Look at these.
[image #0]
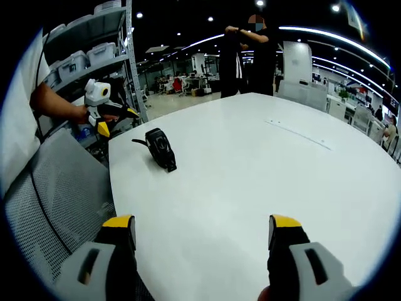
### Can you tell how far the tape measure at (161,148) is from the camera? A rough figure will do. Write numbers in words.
thirty centimetres

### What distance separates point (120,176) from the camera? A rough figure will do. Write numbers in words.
thirty-one centimetres

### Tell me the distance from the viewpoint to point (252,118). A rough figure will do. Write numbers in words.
fifty-three centimetres

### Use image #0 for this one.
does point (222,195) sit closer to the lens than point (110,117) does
yes

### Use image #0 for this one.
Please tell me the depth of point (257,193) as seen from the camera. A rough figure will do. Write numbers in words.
twenty-three centimetres

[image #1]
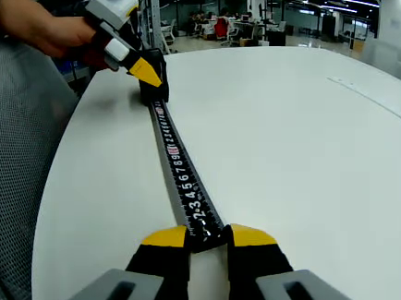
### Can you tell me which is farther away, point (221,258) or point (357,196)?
point (357,196)

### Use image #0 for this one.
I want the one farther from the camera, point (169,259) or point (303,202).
point (303,202)

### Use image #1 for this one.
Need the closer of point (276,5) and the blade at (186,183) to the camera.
the blade at (186,183)

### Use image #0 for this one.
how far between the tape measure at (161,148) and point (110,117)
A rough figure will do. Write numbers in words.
twenty-four centimetres

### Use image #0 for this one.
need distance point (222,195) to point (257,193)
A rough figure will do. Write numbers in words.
seven centimetres

